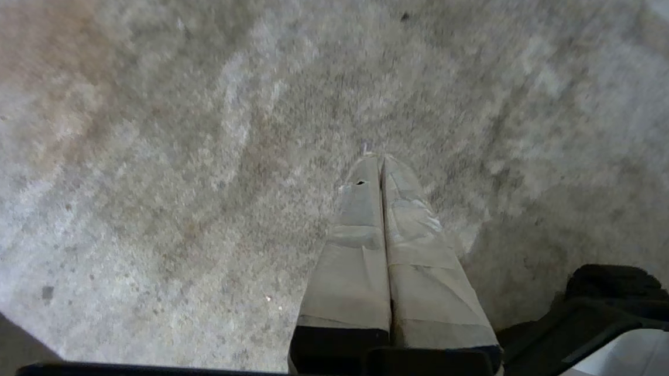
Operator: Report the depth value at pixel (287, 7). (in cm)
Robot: Looks like 54.5cm.
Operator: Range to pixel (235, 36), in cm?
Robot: Roughly 55.1cm.
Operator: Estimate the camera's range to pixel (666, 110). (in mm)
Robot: It's 527mm away.
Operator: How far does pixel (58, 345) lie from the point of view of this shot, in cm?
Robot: About 59.7cm.
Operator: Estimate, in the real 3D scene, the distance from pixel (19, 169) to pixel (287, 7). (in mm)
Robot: It's about 475mm.
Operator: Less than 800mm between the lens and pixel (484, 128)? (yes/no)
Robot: Yes.
